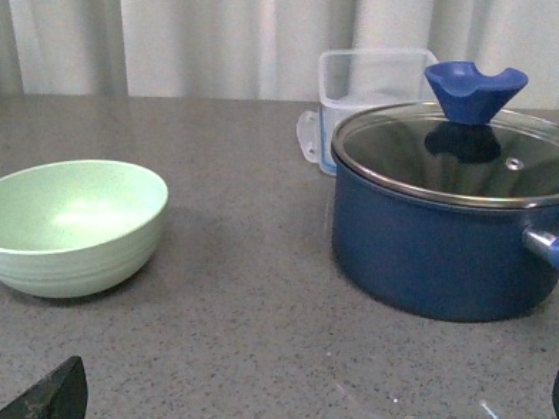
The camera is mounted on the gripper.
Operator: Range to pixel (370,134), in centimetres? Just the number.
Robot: 40.0
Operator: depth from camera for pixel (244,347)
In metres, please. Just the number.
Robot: 0.336
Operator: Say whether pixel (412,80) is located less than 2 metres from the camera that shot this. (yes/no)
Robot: Yes.
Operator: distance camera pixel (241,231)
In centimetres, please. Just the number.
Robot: 46.1
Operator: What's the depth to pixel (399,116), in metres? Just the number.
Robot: 0.432
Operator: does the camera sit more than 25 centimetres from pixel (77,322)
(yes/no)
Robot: Yes.
